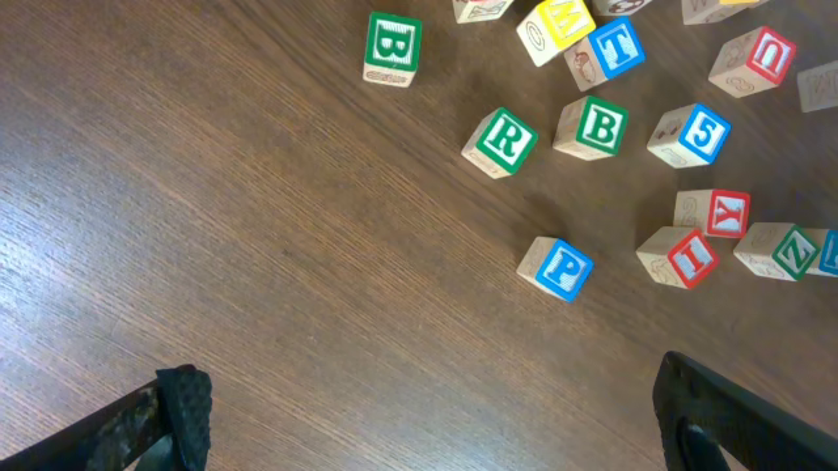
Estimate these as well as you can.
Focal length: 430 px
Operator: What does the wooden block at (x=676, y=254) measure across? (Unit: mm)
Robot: I'd estimate 42 mm.
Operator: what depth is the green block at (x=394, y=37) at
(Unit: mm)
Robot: The depth is 242 mm.
